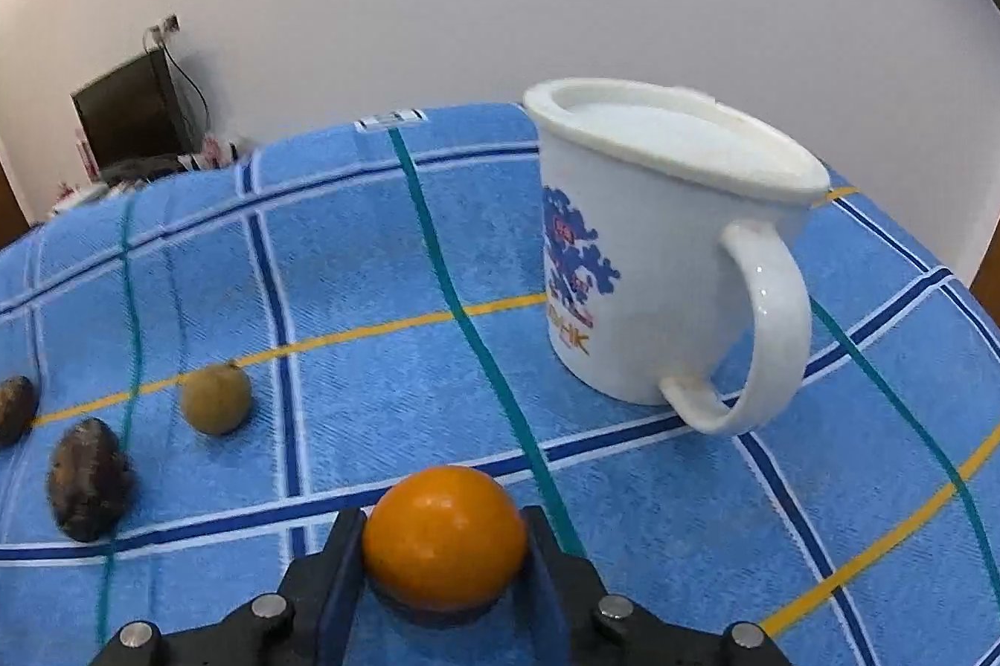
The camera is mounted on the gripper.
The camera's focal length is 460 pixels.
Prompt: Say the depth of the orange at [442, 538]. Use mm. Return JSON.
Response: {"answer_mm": 94}

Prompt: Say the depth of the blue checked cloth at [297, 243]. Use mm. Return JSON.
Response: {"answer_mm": 198}

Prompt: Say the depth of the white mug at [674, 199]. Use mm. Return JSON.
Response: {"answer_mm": 92}

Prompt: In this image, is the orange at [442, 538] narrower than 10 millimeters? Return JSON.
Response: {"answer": false}

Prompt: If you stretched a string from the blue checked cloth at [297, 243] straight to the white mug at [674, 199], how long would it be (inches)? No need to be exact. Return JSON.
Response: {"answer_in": 6}

